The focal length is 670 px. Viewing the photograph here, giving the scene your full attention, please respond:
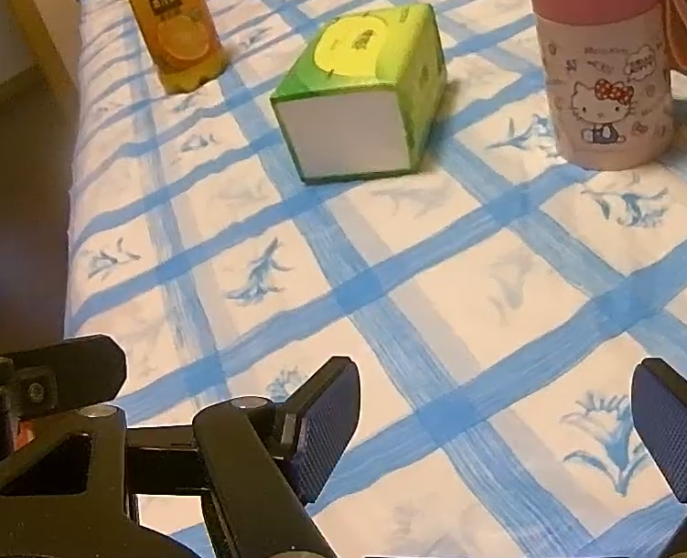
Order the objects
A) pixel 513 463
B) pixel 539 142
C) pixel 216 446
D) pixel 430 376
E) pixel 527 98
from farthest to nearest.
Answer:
1. pixel 527 98
2. pixel 539 142
3. pixel 430 376
4. pixel 513 463
5. pixel 216 446

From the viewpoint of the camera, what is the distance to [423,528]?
29.6 centimetres

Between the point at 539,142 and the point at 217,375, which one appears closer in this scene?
the point at 217,375

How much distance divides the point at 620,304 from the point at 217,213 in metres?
0.330

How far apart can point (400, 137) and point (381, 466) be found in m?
0.246

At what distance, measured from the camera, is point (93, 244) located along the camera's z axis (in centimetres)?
58.0

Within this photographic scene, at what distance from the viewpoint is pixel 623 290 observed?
13.92 inches

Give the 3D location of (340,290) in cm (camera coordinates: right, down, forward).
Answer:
(-0.2, 0.7, 43.5)

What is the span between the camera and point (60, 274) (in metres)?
1.729

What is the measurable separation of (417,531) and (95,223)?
0.441 meters

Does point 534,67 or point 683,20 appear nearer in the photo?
point 683,20

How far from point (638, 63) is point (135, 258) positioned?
0.405 metres

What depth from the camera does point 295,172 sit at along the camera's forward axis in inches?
21.90

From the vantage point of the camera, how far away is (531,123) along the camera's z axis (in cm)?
49.8

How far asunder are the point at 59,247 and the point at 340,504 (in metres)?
1.717

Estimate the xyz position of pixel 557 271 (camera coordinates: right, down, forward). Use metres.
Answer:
(0.123, -0.004, 0.382)

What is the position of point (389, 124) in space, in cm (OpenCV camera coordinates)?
(3.1, -10.8, 47.5)

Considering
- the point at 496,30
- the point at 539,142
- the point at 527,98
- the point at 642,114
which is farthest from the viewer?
the point at 496,30

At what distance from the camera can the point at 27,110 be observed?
9.026 ft

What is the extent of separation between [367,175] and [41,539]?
1.530 ft

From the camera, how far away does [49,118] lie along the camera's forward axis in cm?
255.5

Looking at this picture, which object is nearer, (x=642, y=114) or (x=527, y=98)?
(x=642, y=114)

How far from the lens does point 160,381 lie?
1.406 feet
